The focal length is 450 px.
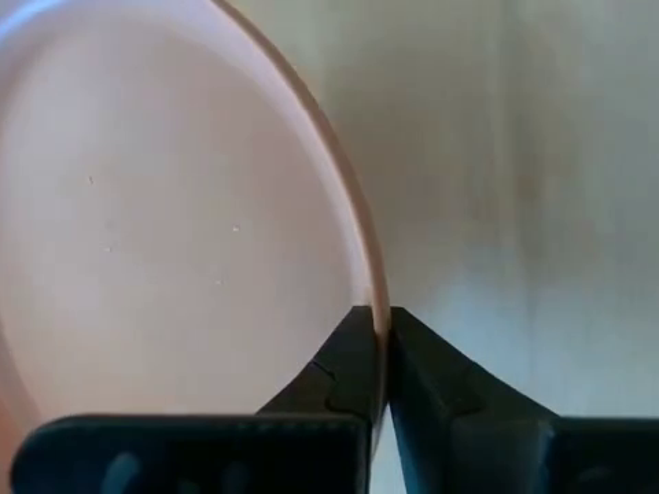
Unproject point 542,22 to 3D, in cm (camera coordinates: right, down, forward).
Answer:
(6.4, -6.8, 13.1)

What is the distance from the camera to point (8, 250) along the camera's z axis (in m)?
0.16

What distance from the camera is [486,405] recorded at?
60mm

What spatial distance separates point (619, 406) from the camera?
141 mm

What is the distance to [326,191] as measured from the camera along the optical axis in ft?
0.36

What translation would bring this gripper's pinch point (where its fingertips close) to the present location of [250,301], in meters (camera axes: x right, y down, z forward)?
(-0.036, -0.005, 0.018)

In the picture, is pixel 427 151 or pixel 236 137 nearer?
pixel 236 137

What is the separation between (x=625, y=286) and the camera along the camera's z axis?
0.14 metres

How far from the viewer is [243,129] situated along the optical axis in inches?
4.55

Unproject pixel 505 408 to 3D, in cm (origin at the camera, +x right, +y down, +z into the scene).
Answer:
(2.4, 2.2, 6.0)

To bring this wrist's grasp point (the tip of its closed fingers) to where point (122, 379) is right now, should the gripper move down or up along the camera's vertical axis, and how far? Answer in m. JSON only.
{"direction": "down", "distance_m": 0.024}

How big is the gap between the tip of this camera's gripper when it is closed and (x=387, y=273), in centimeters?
5.6

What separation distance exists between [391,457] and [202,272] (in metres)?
0.11

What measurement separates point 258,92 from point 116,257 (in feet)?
0.24

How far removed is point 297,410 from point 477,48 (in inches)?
4.98

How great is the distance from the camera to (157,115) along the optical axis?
12.5 cm

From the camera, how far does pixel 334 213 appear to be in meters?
0.11

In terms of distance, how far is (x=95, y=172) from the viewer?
0.14 m

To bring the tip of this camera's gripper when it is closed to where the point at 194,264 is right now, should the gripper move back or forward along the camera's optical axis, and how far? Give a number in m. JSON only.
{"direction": "forward", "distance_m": 0.023}

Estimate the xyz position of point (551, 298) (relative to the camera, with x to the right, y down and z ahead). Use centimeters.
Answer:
(7.3, 1.7, 14.4)

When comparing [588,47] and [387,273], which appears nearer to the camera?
[588,47]

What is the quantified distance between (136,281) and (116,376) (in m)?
0.04

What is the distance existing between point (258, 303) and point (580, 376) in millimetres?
109

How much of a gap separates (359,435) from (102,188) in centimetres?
13.1
